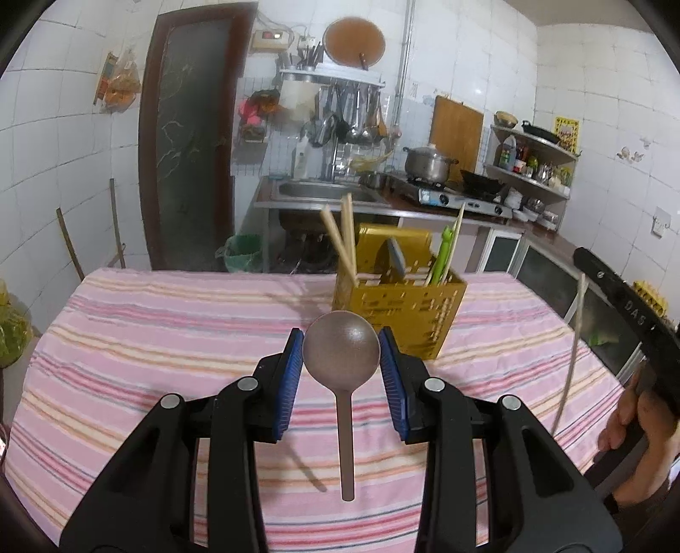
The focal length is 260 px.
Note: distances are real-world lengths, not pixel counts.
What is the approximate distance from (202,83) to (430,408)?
1.681 m

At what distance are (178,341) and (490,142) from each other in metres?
2.151

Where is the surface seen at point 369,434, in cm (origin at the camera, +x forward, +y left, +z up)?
(23.8, -3.2, -17.4)

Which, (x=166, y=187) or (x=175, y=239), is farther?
(x=175, y=239)

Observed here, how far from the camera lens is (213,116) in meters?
1.173

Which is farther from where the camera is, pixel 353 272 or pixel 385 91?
pixel 385 91

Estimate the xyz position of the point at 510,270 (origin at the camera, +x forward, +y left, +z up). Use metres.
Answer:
(1.433, -1.094, 0.002)

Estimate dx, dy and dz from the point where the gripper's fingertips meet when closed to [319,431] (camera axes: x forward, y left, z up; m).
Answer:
(0.107, 0.021, -0.132)

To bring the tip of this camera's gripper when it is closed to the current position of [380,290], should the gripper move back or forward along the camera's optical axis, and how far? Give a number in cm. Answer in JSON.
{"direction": "forward", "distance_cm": 14.2}

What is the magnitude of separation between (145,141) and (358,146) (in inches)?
51.44

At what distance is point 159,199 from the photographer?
1324mm

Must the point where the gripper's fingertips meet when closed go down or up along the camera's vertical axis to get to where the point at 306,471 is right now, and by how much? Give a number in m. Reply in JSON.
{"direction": "down", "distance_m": 0.156}

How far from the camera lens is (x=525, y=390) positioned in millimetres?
289

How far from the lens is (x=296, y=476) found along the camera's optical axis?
18.8 cm

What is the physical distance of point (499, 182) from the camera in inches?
51.12

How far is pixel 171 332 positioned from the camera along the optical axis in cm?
31.2

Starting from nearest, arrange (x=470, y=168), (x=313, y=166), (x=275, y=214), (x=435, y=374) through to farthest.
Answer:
1. (x=435, y=374)
2. (x=275, y=214)
3. (x=313, y=166)
4. (x=470, y=168)

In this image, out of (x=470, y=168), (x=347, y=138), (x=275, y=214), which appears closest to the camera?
(x=275, y=214)

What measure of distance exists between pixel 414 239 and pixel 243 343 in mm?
267

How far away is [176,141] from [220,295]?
1352 millimetres

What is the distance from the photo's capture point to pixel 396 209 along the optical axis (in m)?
1.087

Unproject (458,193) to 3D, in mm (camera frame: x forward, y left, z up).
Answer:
(1290, -648, 424)

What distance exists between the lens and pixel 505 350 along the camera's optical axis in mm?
367

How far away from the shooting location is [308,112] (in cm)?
120.0

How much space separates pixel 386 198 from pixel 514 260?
3.065ft

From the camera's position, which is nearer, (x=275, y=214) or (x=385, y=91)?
(x=275, y=214)

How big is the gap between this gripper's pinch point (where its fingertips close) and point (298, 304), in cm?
29.6
